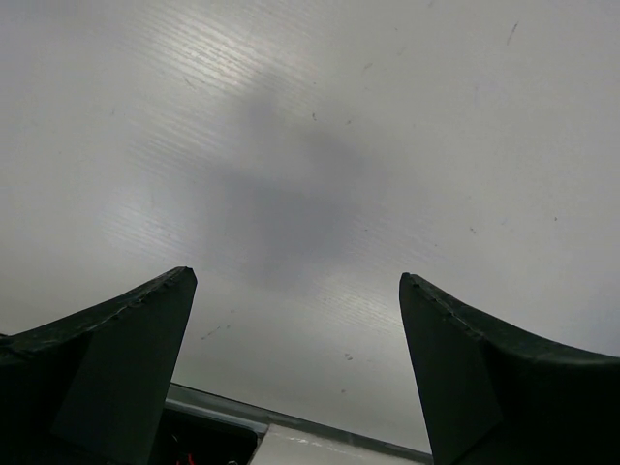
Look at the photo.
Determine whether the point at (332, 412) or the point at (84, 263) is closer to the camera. point at (84, 263)
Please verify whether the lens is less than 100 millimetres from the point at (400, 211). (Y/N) N
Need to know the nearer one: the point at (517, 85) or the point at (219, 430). point at (517, 85)
